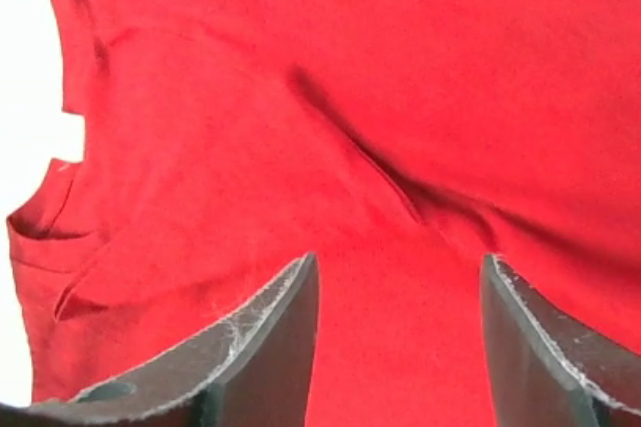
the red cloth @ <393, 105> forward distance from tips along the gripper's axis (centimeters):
11
